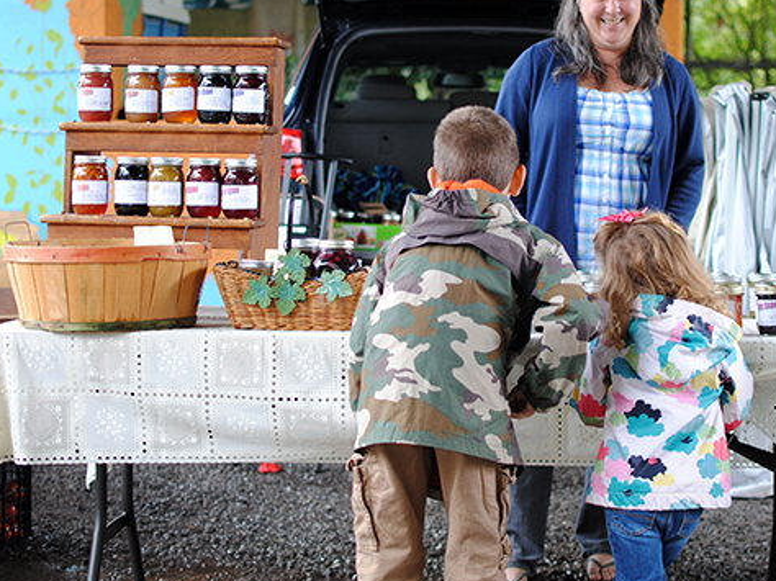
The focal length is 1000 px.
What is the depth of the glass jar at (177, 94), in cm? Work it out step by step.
Opposite edges: (180, 65), (178, 123)
Physical size ≈ 17.1 cm
Apparent size = sqrt((180 - 178)^2 + (123 - 65)^2) = 58 px
Distance = focal length * physical size / apparent size = 1000 * 17.1 / 58 = 294.8 cm
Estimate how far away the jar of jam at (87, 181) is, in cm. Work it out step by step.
Opposite edges: (89, 154), (89, 214)
Physical size ≈ 17.5 cm
Apparent size = 214 - 154 = 60 px
Distance = focal length * physical size / apparent size = 1000 * 17.5 / 60 = 291.7 cm
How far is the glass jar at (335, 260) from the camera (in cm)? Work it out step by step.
Opposite edges: (312, 263), (358, 263)
Physical size ≈ 11.5 cm
Apparent size = 358 - 312 = 46 px
Distance = focal length * physical size / apparent size = 1000 * 11.5 / 46 = 250.0 cm
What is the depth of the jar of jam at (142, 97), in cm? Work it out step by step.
Opposite edges: (143, 65), (141, 122)
Physical size ≈ 16.9 cm
Apparent size = sqrt((143 - 141)^2 + (122 - 65)^2) = 57 px
Distance = focal length * physical size / apparent size = 1000 * 16.9 / 57 = 296.5 cm
